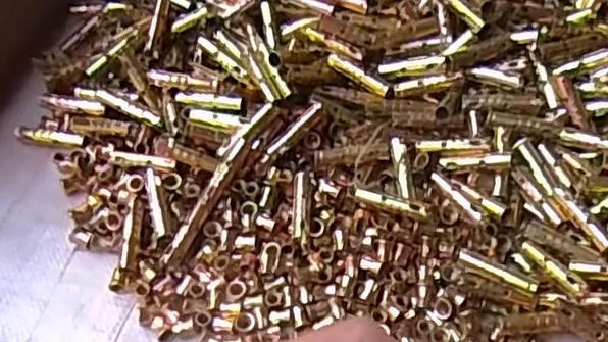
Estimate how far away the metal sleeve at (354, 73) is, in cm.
36.6
